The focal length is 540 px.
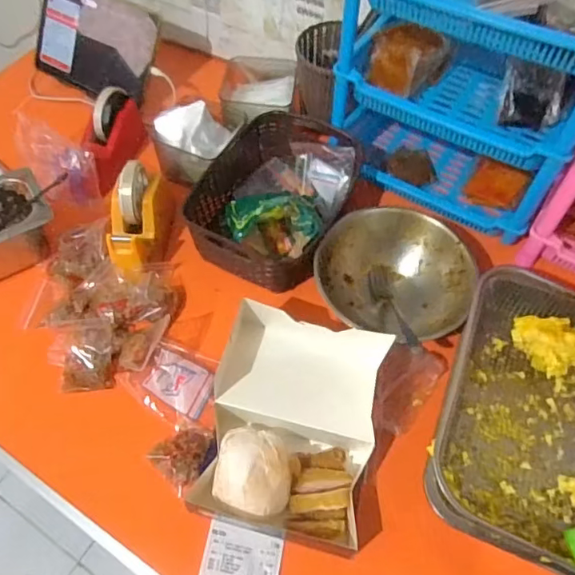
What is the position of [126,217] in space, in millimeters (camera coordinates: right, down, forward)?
(-214, -93, 706)

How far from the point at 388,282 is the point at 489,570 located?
35.2 centimetres

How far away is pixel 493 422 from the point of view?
641mm

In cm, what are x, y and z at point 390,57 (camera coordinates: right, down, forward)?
(13.7, -30.7, 72.7)

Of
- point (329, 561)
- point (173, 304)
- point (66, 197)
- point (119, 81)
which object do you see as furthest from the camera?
point (119, 81)

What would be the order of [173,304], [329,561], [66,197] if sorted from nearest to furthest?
[329,561] → [173,304] → [66,197]

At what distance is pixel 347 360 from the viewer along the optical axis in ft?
2.01

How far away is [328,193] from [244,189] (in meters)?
0.13

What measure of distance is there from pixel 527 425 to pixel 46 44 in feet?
3.24

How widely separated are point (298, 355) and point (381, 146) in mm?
437

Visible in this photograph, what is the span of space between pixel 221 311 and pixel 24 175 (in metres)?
0.34

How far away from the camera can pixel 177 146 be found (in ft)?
2.56

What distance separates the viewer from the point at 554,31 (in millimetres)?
544

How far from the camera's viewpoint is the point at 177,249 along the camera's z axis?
2.555ft

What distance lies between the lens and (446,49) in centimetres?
73.4

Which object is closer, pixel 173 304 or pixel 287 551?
pixel 287 551

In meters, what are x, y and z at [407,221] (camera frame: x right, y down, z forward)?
(0.160, -0.088, 0.736)

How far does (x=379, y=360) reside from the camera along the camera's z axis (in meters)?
0.60

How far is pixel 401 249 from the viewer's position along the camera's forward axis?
0.75 metres

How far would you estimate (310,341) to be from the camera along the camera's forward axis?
63.0cm

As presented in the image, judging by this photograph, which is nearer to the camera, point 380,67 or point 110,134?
point 380,67

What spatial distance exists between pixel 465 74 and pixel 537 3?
0.677ft

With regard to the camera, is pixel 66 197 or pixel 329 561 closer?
pixel 329 561
